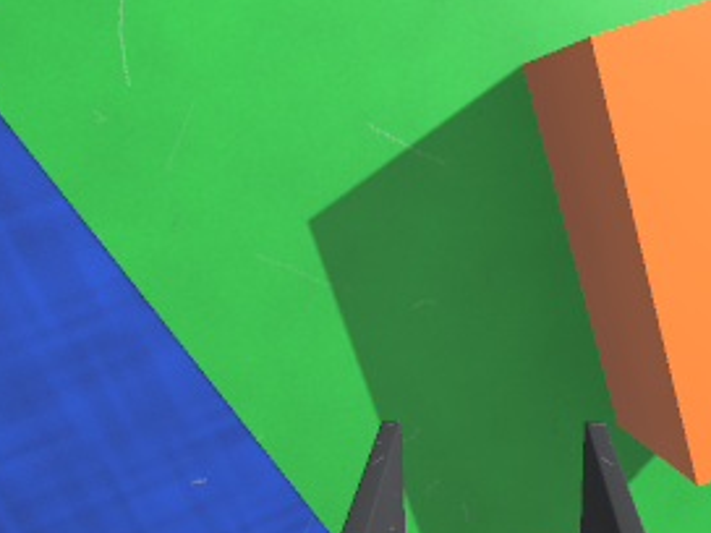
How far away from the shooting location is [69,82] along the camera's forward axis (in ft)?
0.529

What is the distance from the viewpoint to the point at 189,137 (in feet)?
0.538

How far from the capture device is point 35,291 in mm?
165

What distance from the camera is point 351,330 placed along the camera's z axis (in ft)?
0.561
